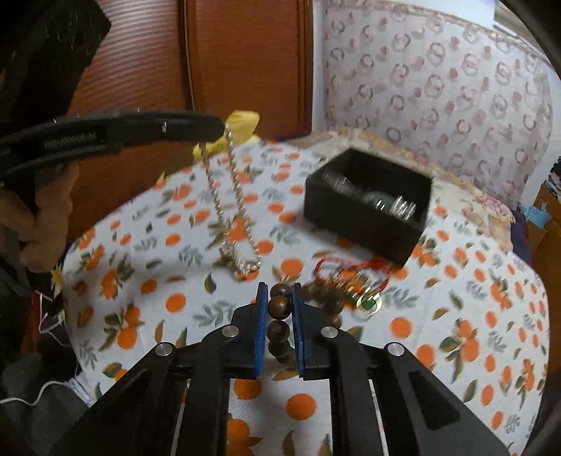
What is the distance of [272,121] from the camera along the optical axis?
3.422 ft

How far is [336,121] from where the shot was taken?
77.60 inches

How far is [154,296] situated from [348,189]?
0.218m

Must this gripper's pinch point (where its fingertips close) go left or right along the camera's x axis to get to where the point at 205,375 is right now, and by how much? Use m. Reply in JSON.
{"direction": "left", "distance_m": 0.024}

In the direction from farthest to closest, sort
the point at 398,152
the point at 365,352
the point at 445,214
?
1. the point at 398,152
2. the point at 445,214
3. the point at 365,352

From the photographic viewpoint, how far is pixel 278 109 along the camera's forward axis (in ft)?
3.386

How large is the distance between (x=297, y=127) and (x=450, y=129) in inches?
53.93

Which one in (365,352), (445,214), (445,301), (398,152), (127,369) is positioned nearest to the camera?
(365,352)

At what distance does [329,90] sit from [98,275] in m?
2.346

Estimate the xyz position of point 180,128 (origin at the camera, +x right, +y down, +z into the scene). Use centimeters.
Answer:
(-5.6, -6.1, 10.1)

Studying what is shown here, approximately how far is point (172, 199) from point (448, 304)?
1.256ft

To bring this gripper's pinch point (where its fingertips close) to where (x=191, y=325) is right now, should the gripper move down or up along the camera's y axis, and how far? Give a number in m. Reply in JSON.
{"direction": "down", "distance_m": 0.039}

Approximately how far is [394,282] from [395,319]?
0.040 meters

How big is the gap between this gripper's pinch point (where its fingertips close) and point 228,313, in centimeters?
6.8

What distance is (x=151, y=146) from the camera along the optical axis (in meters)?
0.670

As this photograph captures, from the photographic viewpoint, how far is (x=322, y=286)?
185 mm

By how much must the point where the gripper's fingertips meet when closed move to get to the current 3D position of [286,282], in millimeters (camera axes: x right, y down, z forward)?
(5, 5, 64)

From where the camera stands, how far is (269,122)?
1.033 meters

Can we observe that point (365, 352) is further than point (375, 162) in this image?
No

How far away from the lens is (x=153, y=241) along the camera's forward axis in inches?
9.29

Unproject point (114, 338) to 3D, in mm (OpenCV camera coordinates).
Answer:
(-156, 96, 144)

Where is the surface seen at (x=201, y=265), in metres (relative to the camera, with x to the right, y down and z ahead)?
(-0.079, 0.029, 0.210)

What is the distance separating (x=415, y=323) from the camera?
15.3 cm

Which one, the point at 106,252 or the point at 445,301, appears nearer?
the point at 445,301

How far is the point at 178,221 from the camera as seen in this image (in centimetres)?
26.0

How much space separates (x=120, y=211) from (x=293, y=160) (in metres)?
0.318
